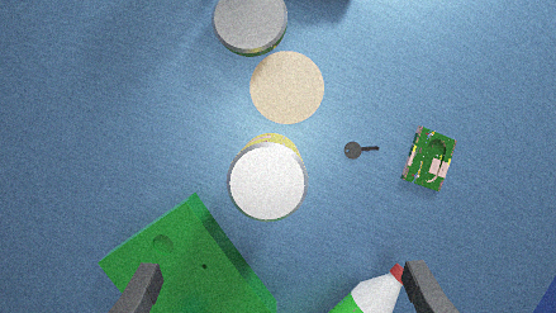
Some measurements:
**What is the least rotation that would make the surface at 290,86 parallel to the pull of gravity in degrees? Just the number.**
90

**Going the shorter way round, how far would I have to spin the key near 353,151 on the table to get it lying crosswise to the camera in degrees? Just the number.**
3

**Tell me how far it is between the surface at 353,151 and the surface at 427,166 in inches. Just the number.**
4.1

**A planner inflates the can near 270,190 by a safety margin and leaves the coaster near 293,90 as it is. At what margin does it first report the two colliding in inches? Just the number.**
0.5

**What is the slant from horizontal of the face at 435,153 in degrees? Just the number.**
1

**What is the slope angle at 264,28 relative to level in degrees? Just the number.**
0

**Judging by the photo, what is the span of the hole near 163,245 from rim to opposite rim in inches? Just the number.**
1.1

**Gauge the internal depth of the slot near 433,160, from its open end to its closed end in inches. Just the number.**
0.2

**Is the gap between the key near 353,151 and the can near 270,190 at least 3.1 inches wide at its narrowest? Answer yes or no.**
no

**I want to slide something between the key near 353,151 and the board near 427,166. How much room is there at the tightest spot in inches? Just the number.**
1.6

